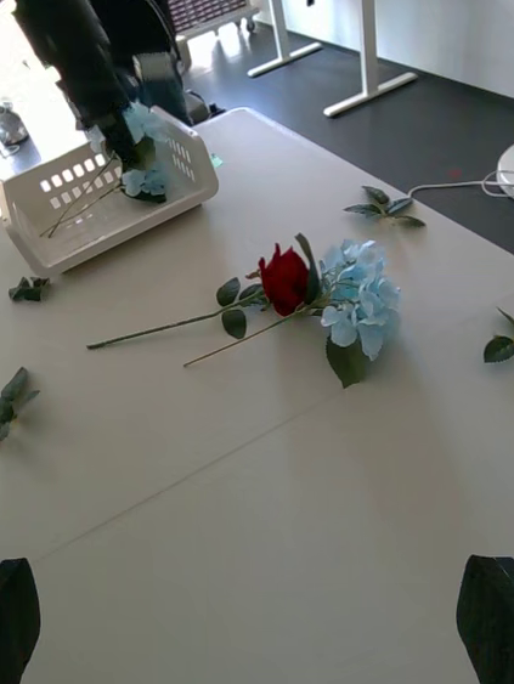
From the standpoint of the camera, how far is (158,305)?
2.378ft

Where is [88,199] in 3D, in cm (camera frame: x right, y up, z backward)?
(-36.0, 30.3, -99.7)

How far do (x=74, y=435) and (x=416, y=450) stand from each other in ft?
1.316

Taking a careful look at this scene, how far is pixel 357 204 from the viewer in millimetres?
787

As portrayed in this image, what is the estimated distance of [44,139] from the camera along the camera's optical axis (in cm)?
332.6

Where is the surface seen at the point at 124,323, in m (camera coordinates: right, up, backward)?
(-0.200, 0.028, -0.714)

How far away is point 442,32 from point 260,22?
7.081ft

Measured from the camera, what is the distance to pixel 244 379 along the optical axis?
59.0 cm

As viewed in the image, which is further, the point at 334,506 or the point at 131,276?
the point at 131,276

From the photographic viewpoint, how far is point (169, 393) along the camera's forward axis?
603 mm

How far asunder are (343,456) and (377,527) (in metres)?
0.079

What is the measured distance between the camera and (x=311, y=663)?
0.382 metres

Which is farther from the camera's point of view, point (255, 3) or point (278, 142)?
point (255, 3)

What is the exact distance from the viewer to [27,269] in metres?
0.891

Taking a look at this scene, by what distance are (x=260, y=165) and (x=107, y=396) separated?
1.877ft

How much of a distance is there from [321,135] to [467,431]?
2.435 meters

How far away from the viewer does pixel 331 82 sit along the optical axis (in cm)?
302.6

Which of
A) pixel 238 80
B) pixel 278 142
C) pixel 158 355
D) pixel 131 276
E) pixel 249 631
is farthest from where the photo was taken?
pixel 238 80

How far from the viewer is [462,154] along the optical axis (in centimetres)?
216.6

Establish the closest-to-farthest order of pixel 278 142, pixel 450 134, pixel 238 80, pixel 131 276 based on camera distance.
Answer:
pixel 131 276 → pixel 278 142 → pixel 450 134 → pixel 238 80

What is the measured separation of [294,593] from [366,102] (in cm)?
286.6

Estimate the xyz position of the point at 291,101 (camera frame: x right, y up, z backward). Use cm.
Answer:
(21.3, 151.3, -298.1)
